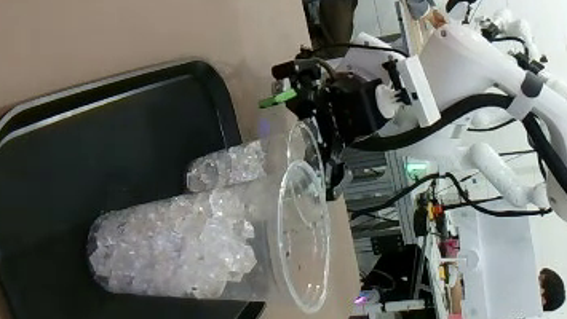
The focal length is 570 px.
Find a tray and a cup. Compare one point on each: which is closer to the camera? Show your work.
Tray: at (72, 155), depth: about 35.7 cm
Cup: at (249, 240), depth: about 32.0 cm
Depths: 32.0 < 35.7
Closer to the camera: cup
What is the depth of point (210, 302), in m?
0.530
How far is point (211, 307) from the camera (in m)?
0.529
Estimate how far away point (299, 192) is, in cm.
36.7
